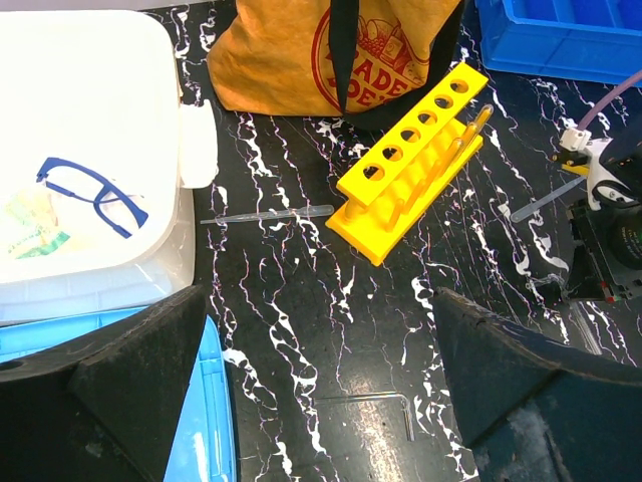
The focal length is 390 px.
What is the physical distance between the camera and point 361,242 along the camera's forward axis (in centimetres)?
44.1

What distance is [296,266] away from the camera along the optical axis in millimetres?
439

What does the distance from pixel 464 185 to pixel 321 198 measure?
0.610ft

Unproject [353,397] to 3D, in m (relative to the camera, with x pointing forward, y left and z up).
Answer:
(0.390, -0.031, -0.152)

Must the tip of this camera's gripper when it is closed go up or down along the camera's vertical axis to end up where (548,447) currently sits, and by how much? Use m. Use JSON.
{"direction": "down", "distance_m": 0.019}

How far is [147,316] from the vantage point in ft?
0.353

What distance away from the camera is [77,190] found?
43.0 cm

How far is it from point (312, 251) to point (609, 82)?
53.2 centimetres

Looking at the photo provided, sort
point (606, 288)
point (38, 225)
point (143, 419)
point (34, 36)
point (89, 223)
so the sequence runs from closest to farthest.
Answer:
point (143, 419) < point (34, 36) < point (606, 288) < point (38, 225) < point (89, 223)

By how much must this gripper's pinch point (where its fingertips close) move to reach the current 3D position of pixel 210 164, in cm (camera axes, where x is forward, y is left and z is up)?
(16.5, 8.8, 8.4)

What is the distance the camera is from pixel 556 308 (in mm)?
443

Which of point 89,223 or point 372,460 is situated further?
point 89,223

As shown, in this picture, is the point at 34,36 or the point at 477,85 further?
the point at 477,85

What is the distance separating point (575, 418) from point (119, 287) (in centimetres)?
35.3

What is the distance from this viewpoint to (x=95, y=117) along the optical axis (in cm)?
41.1

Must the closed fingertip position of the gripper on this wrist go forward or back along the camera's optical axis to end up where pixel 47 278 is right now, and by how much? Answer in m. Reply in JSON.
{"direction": "forward", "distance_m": 0.094}

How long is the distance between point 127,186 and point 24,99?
0.124 meters

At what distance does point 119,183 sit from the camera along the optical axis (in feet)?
1.486

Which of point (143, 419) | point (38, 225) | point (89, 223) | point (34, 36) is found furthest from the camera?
point (89, 223)

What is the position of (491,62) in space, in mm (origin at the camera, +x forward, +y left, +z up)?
(569, -248, 267)

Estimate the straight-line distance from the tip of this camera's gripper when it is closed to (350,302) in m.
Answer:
0.284

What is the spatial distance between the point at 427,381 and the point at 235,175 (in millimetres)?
321

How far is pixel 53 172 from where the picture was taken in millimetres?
428

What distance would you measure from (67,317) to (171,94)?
0.253 metres

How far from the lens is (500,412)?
93 millimetres

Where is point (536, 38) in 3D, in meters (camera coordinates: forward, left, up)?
(0.525, -0.290, 0.279)

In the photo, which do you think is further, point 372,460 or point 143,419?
point 372,460
